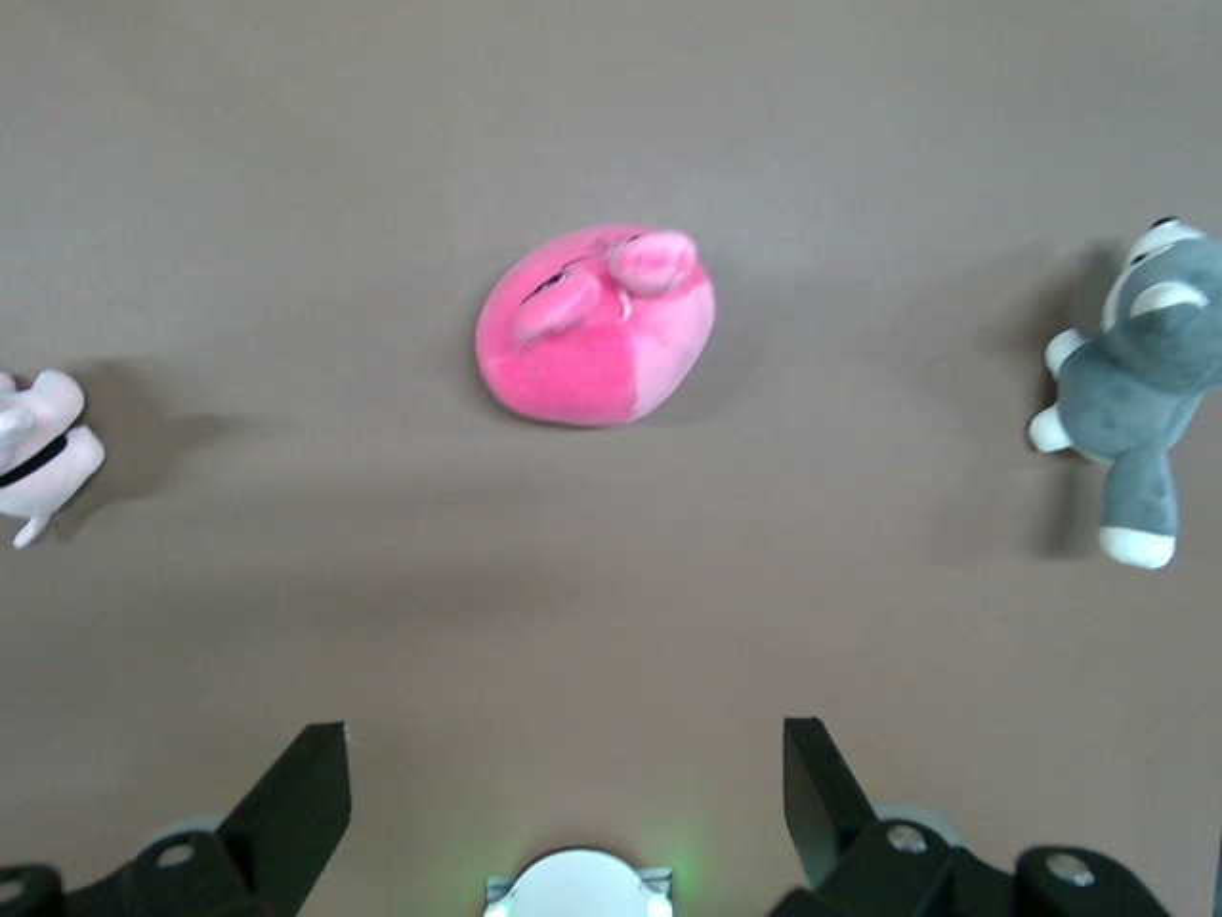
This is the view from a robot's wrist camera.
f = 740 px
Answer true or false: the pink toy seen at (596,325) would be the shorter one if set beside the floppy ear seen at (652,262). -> False.
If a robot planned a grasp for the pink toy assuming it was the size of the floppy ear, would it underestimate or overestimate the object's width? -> Underestimate.
